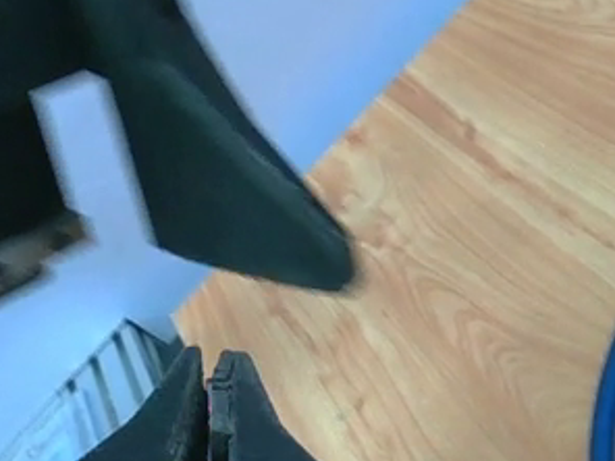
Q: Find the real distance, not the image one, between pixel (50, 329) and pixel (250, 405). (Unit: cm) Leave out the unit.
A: 65.9
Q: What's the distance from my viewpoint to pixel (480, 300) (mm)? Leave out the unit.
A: 523
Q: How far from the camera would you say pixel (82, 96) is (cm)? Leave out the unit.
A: 65.2
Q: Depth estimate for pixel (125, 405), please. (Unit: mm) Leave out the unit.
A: 693
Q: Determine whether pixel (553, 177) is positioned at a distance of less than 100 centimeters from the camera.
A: Yes
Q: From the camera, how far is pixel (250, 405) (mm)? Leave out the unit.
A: 115
